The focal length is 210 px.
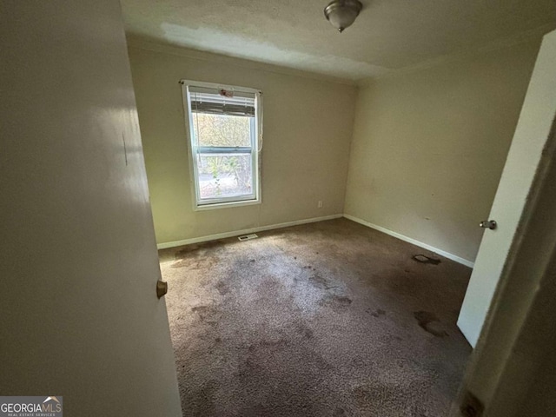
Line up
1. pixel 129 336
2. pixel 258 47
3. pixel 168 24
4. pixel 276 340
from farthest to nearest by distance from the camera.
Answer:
pixel 258 47 → pixel 168 24 → pixel 276 340 → pixel 129 336

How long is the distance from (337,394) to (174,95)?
305cm

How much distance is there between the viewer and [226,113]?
273 cm

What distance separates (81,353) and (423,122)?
3527 mm

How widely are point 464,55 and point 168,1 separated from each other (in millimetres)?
2918

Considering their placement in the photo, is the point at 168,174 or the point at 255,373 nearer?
the point at 255,373

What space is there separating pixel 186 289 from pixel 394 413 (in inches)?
69.3

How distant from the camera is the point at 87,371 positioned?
0.35 metres

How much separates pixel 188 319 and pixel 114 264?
1.46 m

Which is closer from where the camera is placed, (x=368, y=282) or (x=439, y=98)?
(x=368, y=282)

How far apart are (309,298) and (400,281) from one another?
1.01 m

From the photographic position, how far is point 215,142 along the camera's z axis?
110 inches

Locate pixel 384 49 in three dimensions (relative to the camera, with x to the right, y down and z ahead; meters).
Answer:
(1.13, -1.68, 2.24)

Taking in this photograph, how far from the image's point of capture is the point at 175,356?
1.37 metres

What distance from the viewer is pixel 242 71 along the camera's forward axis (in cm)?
271

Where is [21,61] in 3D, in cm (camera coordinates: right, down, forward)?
(-31, -18, 26)

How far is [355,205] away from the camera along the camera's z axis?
3861 millimetres

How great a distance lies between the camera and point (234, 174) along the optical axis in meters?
3.06

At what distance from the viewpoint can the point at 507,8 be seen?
1551mm

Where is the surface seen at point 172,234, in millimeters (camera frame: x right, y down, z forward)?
(-1410, 354, 2820)

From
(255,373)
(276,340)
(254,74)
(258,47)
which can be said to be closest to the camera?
(255,373)

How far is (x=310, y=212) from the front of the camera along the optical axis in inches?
149

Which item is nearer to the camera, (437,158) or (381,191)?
(437,158)
